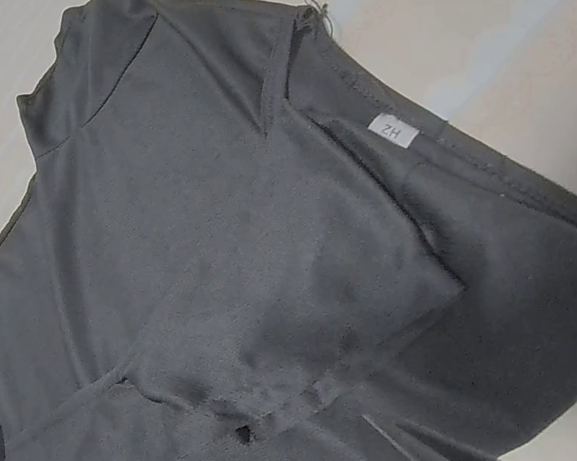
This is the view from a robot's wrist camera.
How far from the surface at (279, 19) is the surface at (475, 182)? Estimated: 0.132 meters.
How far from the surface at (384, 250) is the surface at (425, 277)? Estimated: 0.018 meters.
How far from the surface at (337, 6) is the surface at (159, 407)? Estimated: 0.226 meters.
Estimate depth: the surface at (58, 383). Estimated at 0.226 meters.
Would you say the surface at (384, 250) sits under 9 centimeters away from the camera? No
